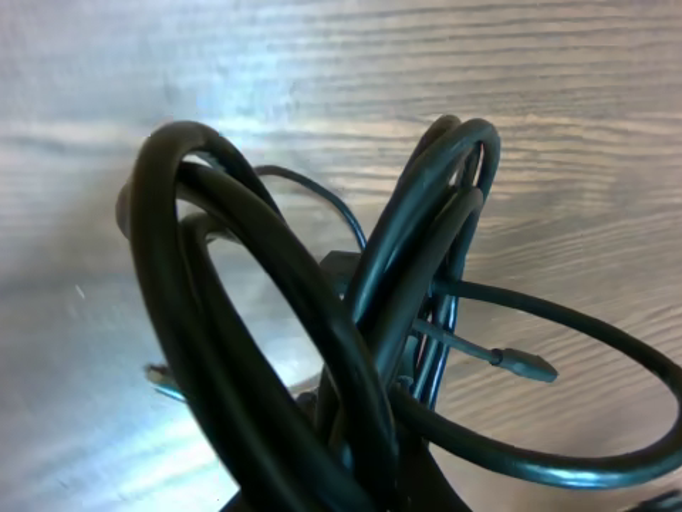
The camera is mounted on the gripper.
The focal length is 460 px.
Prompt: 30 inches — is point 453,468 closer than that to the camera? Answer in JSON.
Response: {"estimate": true}

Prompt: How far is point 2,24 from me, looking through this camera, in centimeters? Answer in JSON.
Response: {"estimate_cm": 20.8}

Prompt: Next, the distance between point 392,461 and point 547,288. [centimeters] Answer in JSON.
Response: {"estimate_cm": 31.4}

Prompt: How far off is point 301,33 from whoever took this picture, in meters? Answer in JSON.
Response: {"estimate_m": 0.249}

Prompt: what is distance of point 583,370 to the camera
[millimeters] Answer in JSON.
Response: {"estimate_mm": 373}

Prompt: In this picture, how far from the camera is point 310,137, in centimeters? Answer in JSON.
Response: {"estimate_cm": 26.2}

